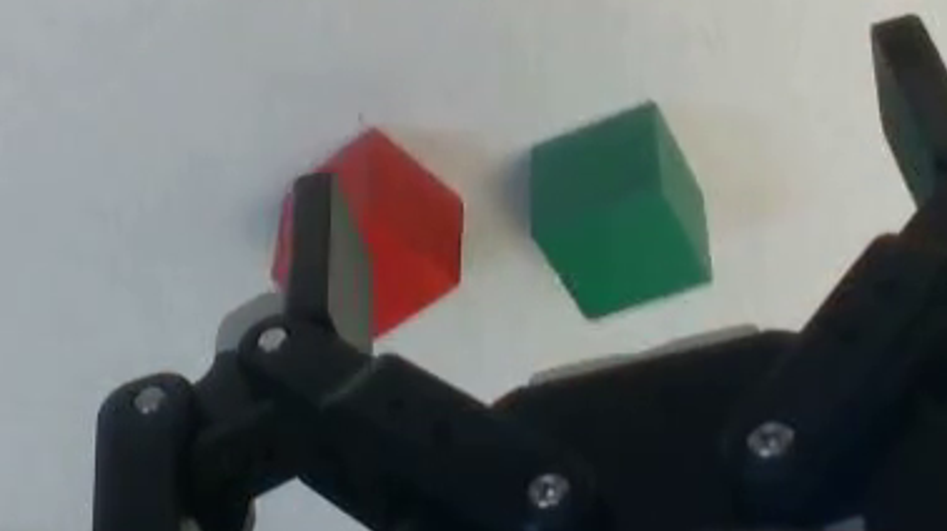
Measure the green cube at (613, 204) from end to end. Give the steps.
True size ≈ 6.5 cm
Edges: (584, 129), (650, 299)
Size in pixels = sqrt((650 - 584)^2 + (299 - 129)^2) = 182 px
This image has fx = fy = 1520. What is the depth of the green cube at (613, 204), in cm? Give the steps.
Distance = focal length * true size / size in pixels = 1520 * 6.5 / 182 = 54.3 cm
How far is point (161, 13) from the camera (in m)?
0.525
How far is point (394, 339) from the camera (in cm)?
63.6
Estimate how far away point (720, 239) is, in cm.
58.8
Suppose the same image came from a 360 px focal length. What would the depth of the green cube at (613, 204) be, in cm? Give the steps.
Distance = focal length * true size / size in pixels = 360 * 6.5 / 182 = 12.9 cm
